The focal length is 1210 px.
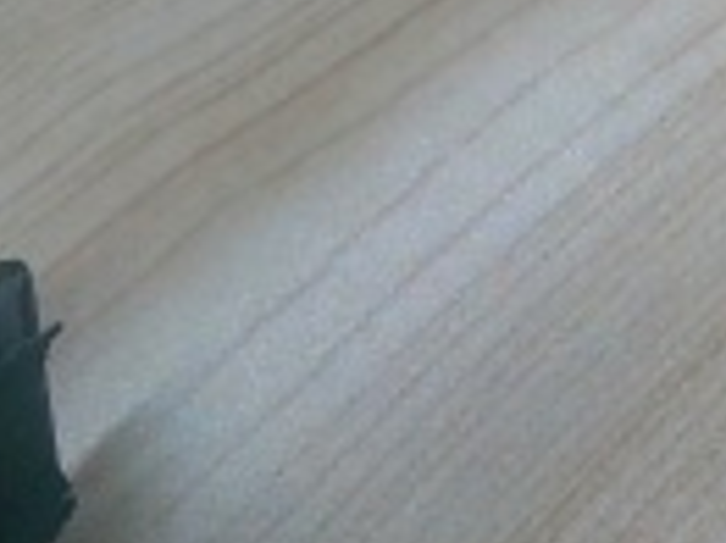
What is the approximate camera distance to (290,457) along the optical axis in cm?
10.8

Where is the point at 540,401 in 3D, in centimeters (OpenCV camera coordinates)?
(1.6, 1.2, 10.9)

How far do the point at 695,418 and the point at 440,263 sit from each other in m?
0.028

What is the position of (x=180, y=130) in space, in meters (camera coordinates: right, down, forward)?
(-0.018, -0.014, 0.124)

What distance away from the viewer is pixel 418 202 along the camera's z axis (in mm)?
119

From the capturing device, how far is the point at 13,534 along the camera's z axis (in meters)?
0.088

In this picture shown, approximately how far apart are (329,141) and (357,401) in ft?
0.092

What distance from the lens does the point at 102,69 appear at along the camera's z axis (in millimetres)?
128

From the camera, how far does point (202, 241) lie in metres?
0.118

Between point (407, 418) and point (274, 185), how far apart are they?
0.091 feet

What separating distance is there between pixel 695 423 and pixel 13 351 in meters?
0.059

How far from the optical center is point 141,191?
0.121 m

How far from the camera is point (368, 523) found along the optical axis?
105mm

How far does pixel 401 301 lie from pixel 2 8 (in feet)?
0.180

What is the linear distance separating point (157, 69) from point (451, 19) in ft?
0.102

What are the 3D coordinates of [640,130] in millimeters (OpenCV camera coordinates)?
(28, -14, 121)

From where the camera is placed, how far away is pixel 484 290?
11.4 cm

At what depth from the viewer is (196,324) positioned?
11.4cm
